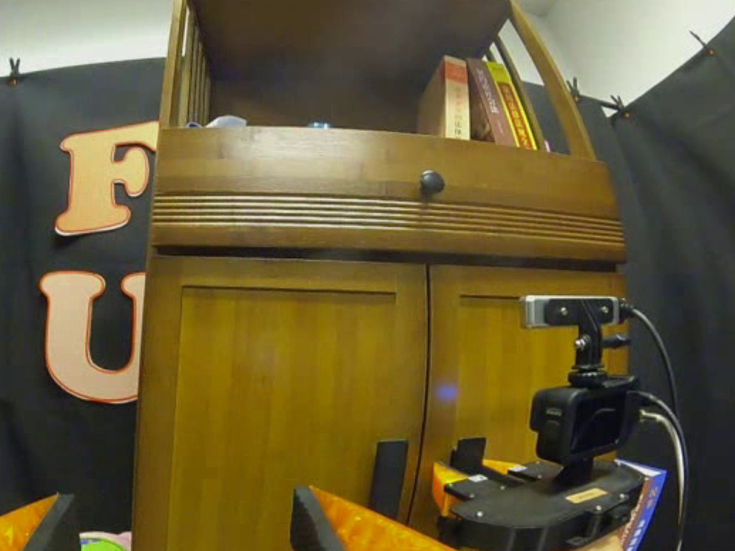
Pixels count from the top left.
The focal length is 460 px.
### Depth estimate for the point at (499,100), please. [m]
I'd say 0.768 m.

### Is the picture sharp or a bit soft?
It is a bit soft and hazy, with fine details such as the book lettering hard to read.

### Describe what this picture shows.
A wooden cabinet with a drawer, two doors and some books on its open shelf stands in front of black curtains with large letters on the left, while gripper parts and a mounted camera device appear in the foreground.

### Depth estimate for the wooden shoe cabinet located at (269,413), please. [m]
Close to 0.412 m.

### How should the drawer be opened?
Grip the round knob on its front and pull it straight out gently.

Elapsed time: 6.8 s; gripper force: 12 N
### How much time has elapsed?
6.8 s

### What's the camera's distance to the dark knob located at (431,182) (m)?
Estimated at 0.488 m.

